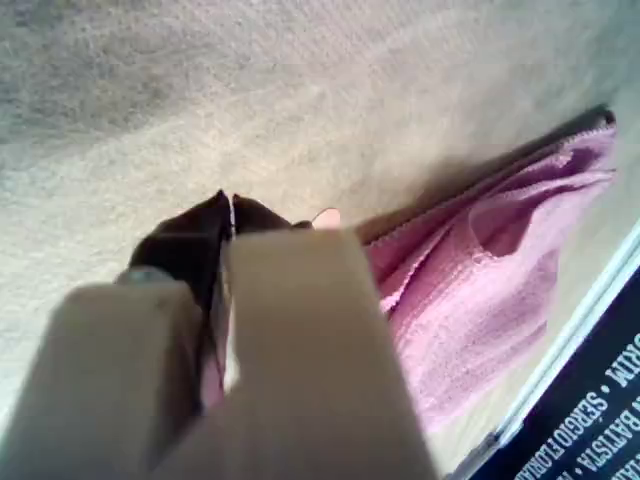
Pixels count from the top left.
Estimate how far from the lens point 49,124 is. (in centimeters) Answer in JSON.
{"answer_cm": 7.3}
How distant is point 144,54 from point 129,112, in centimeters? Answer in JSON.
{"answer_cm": 0.9}
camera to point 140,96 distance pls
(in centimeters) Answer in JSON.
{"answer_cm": 7.8}
